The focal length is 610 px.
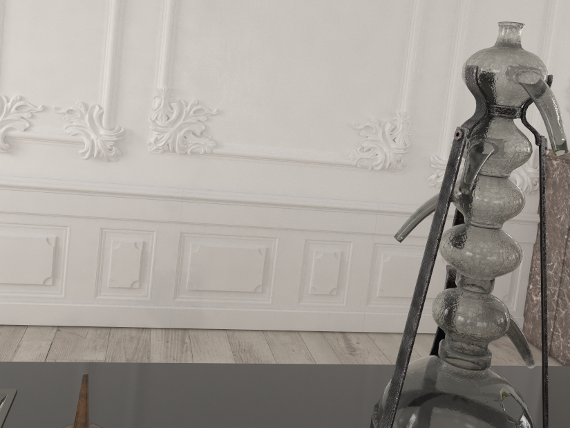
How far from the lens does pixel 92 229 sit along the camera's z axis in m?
3.38

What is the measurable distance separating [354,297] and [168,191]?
1.31 meters

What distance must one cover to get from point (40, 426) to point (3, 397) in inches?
4.3

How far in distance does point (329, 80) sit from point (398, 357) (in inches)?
112

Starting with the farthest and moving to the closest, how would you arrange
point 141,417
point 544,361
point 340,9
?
1. point 340,9
2. point 141,417
3. point 544,361

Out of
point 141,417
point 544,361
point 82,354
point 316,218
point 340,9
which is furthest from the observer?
point 316,218

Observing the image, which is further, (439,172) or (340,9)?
(439,172)

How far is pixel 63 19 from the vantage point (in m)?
3.11

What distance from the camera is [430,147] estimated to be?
146 inches

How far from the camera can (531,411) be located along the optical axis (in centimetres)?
117

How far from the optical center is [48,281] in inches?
133

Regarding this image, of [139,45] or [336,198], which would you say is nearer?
[139,45]

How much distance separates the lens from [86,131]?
3253 mm

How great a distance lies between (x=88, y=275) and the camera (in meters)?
3.43

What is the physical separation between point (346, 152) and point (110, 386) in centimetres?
268

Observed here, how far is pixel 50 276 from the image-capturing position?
3.37 metres

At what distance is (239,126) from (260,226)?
0.59 metres

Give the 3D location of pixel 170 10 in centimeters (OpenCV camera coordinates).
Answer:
(-62, -109, 318)

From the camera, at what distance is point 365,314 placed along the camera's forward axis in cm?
383

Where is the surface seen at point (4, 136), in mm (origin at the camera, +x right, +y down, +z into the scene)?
(-1462, -403, 3163)

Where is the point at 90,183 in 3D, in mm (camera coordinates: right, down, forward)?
(-1054, -166, 3309)

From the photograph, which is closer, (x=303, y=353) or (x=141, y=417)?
(x=141, y=417)

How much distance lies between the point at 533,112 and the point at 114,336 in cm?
283
